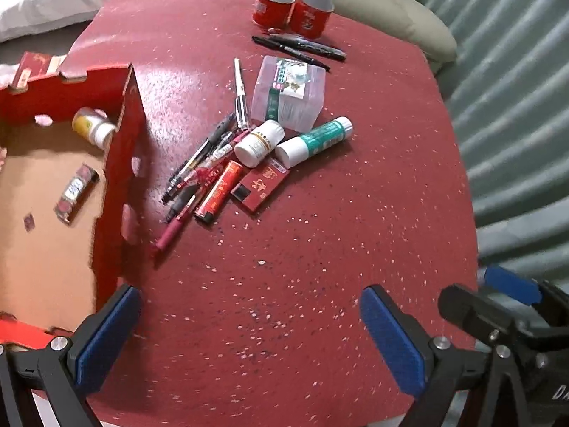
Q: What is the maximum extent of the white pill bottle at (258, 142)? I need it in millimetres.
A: Approximately 63 mm.
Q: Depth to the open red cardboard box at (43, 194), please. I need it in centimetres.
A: 24.9 cm from the camera.
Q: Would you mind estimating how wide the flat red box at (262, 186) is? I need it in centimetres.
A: My estimate is 3.4 cm.
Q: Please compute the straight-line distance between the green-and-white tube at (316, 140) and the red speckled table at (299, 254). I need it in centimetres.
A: It's about 13.4 cm.
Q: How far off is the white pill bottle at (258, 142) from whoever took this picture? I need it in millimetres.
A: Roughly 278 mm from the viewpoint.
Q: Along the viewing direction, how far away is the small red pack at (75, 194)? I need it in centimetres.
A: 24.7 cm, roughly.
